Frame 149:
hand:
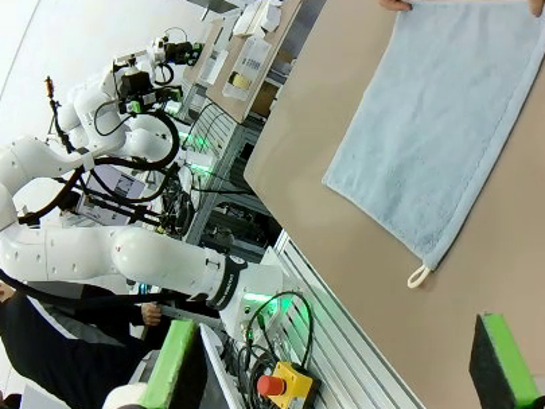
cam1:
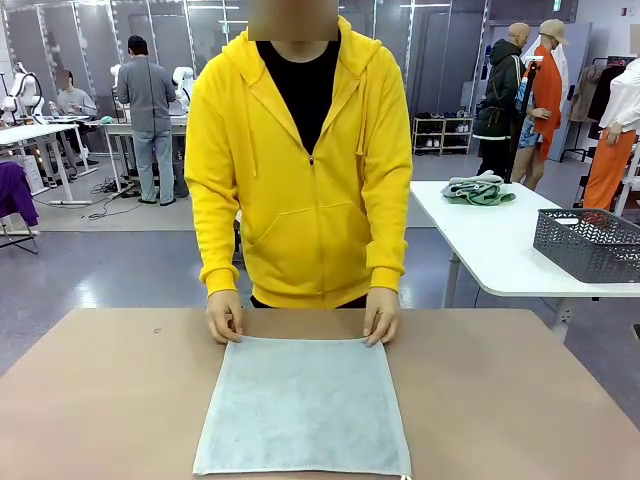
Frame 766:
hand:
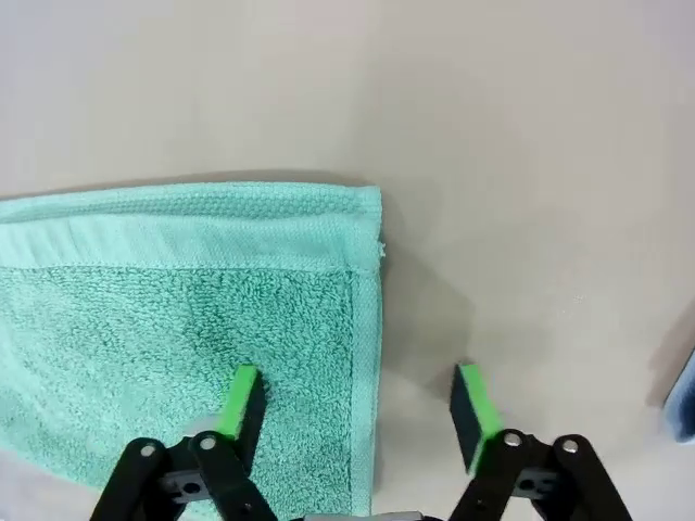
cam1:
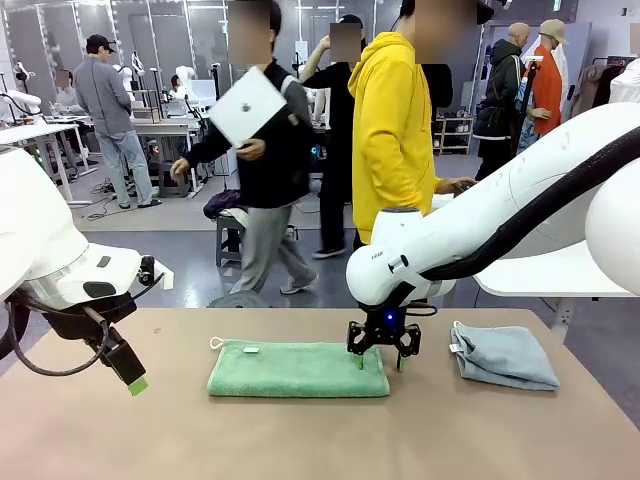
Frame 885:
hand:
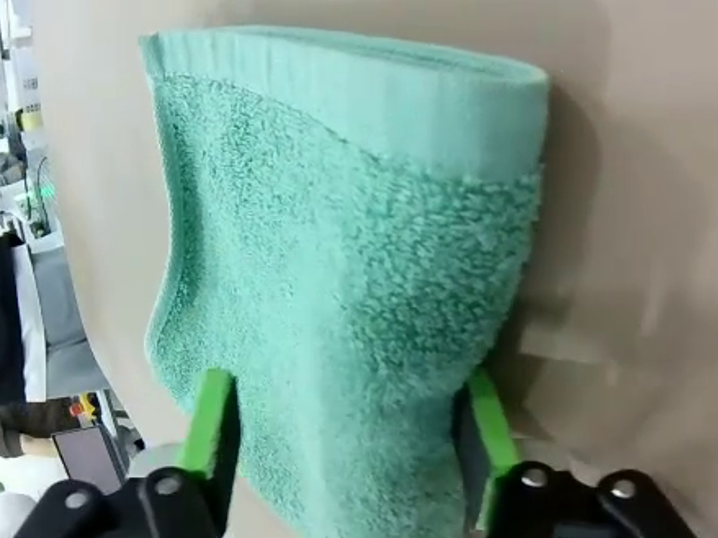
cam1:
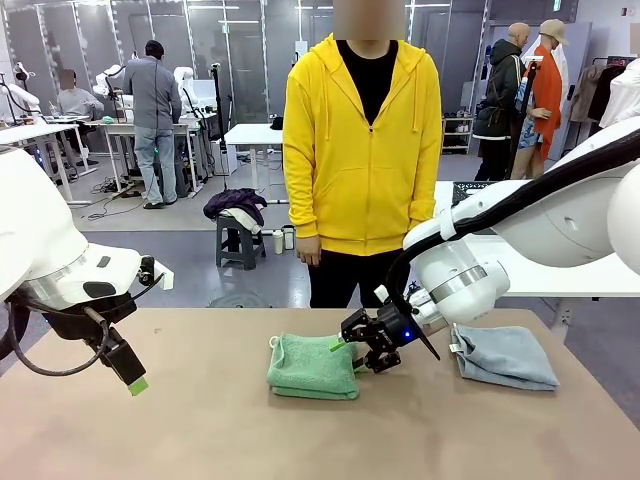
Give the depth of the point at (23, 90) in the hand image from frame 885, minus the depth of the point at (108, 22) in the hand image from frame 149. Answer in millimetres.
-3265
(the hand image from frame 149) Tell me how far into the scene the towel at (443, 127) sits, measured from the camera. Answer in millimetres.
577
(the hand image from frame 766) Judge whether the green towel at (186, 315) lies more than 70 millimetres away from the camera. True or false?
true
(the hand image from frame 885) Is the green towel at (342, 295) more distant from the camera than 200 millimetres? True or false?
false
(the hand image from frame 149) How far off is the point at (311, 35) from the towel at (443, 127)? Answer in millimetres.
652
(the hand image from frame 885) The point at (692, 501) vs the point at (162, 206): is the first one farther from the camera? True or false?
false
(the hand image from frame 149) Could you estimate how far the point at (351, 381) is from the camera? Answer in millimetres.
773
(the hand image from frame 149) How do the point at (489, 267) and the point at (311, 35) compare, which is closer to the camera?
point at (489, 267)
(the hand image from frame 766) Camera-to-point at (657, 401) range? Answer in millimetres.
156
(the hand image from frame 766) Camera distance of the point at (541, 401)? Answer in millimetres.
154
